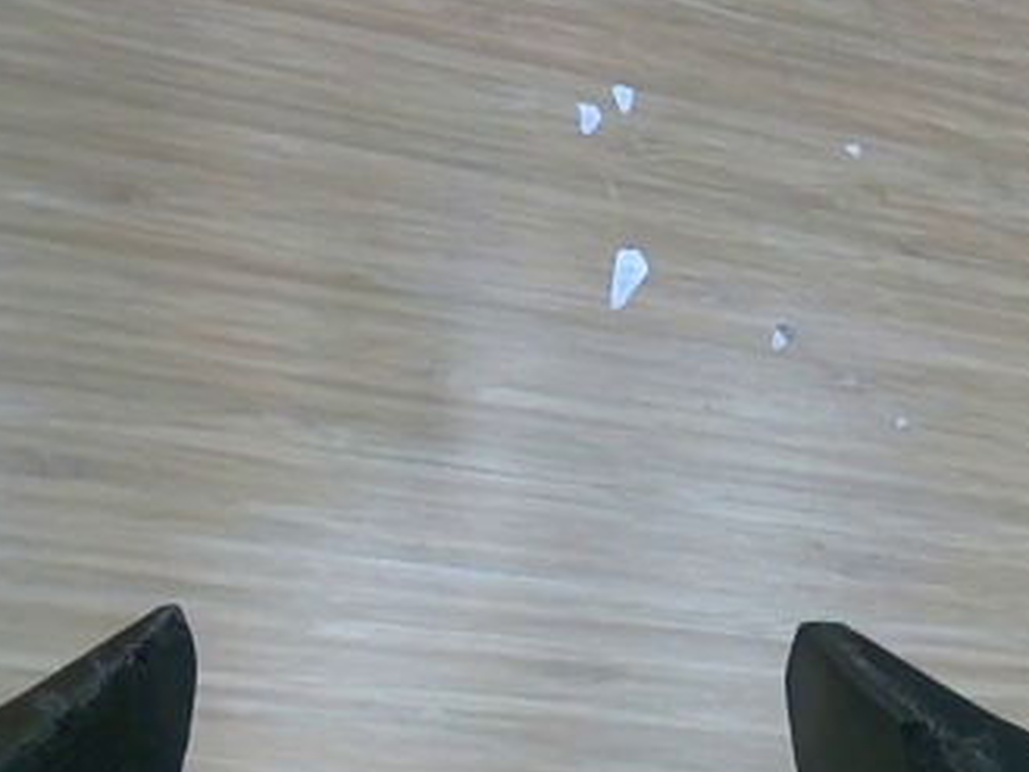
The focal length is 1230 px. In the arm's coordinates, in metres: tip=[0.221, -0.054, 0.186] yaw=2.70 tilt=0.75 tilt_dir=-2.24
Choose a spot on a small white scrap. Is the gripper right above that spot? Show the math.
Small white scrap: at (633, 267)
Where the gripper would land: (370, 460)
Error right in the picture: about 0.070 m
Error up in the picture: about 0.049 m
Picture right, in the arm's axes = (cos(yaw), sin(yaw)) = (cos(2.70), sin(2.70)) = (-0.904, 0.427)
Picture up, in the arm's axes = (-sin(yaw), cos(yaw)) = (-0.427, -0.904)
Move = error right * picture right + error up * picture up = 0.070 * (-0.904, 0.427) + 0.049 * (-0.427, -0.904) = (-0.084, -0.014) m
Goal = tip + move = (0.221, -0.054) + (-0.084, -0.014) = (0.137, -0.068) m
Distance to move = sqrt((-0.084)^2 + (-0.014)^2) = 0.085 m
Lined up (within 0.02 m)? 0.085 >= 0.02, so no
